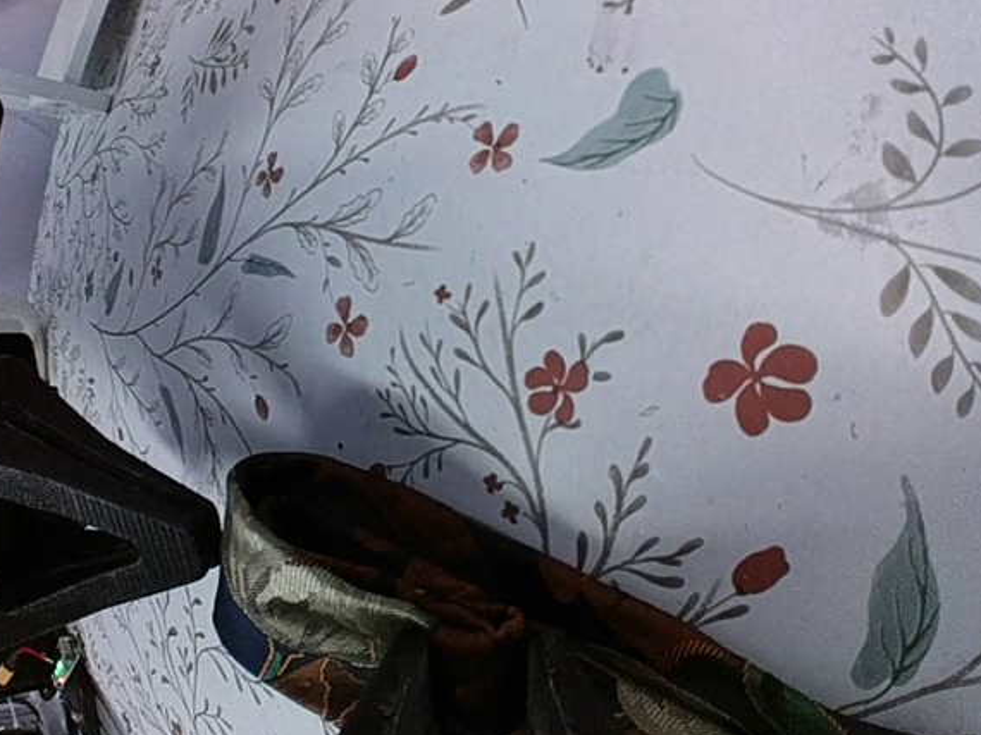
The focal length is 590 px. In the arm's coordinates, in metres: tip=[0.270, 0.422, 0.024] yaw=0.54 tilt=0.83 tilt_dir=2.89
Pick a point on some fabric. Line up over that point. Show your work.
Fabric: pixel (425, 560)
Spot straight below the gripper: (520, 634)
Gap right in the image ≈ -0.014 m
Gap up in the image ≈ 0.015 m
Image right, in the arm's axes = (cos(yaw), sin(yaw)) = (cos(0.54), sin(0.54)) = (0.858, 0.514)
Image up, in the arm's axes = (-sin(yaw), cos(yaw)) = (-0.514, 0.858)
Move = gap right × image right + gap up × image up = -0.014 × (0.858, 0.514) + 0.015 × (-0.514, 0.858) = (-0.020, 0.006) m
Goal = tip + move = (0.270, 0.422) + (-0.020, 0.006) = (0.250, 0.428) m
Distance to move = √((-0.020)² + 0.006²) = 0.021 m
Already lined up (within 0.02 m)? 0.021 ≥ 0.02, so no
